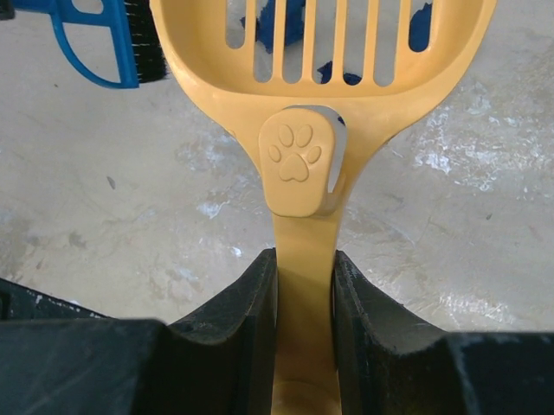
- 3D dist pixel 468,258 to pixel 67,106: 41.1cm
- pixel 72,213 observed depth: 41.2cm
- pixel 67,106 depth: 40.2cm
